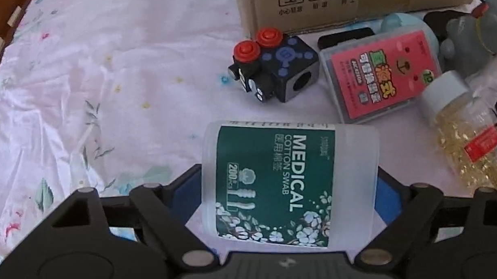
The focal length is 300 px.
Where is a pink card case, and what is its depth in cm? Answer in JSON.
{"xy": [376, 73], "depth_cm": 19.9}
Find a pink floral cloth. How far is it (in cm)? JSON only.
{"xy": [108, 52], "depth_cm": 24.6}
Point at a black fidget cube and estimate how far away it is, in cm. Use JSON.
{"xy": [274, 68], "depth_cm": 19.9}
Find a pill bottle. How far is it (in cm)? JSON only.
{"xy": [477, 133], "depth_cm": 15.2}
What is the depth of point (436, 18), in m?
0.254
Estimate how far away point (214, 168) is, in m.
0.131
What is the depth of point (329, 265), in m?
0.057
